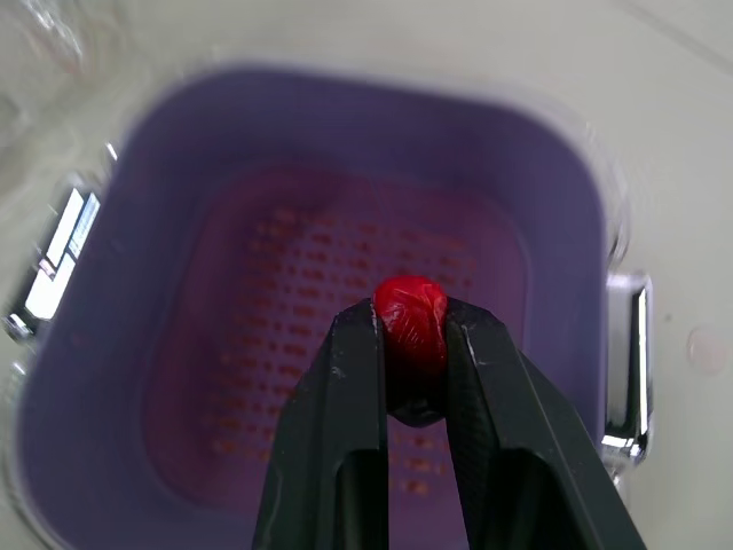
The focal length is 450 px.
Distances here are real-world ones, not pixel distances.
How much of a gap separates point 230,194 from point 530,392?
0.155 meters

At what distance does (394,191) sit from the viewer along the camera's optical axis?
0.184 m

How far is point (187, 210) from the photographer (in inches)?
6.83

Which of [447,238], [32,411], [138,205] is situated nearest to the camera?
[32,411]

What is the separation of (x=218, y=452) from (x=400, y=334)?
115 mm

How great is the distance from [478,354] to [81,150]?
0.732 feet

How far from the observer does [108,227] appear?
5.21 inches

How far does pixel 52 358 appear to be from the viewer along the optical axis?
117 mm

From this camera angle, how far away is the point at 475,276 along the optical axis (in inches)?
7.07

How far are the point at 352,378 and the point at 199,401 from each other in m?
0.123

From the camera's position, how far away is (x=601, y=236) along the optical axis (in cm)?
12.4

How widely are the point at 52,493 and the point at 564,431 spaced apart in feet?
0.382

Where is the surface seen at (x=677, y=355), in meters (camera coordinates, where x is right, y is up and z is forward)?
(0.124, -0.032, 0.176)

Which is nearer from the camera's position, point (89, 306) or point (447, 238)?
point (89, 306)

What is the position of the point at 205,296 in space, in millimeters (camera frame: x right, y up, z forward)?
(-64, -8, 178)

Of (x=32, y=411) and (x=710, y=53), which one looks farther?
(x=710, y=53)

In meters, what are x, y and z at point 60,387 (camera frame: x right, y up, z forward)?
(-0.083, -0.030, 0.119)

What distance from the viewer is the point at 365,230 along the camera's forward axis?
0.611ft

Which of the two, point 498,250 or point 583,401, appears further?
point 498,250

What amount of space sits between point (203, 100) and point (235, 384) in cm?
10.2

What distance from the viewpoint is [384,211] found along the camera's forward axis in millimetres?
186

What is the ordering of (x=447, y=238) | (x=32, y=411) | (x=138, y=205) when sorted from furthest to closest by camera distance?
(x=447, y=238)
(x=138, y=205)
(x=32, y=411)

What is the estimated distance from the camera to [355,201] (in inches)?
7.37
